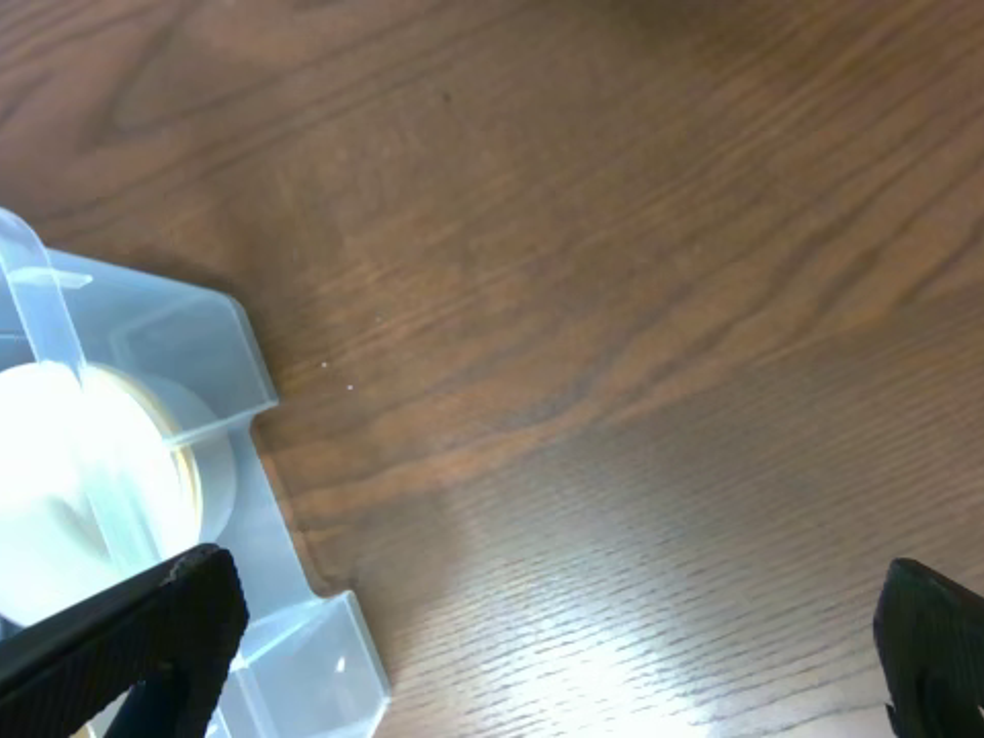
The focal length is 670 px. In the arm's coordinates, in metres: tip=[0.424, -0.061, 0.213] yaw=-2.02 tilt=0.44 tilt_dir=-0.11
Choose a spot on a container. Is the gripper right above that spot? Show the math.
Container: at (60, 318)
Spot straight below the gripper: (624, 432)
Gap right in the picture ≈ -0.175 m
Gap up in the picture ≈ 0.047 m
Picture right, in the arm's axes = (cos(yaw), sin(yaw)) = (cos(-2.02), sin(-2.02)) = (-0.434, -0.901)
Picture up, in the arm's axes = (-sin(yaw), cos(yaw)) = (0.901, -0.434)
Move = gap right · picture right + gap up · picture up = -0.175 · (-0.434, -0.901) + 0.047 · (0.901, -0.434) = (0.118, 0.137) m
Goal = tip + move = (0.424, -0.061) + (0.118, 0.137) = (0.542, 0.076) m
Length of the move = √(0.118² + 0.137²) = 0.181 m
Lined up (within 0.02 m)? 0.181 ≥ 0.02, so no
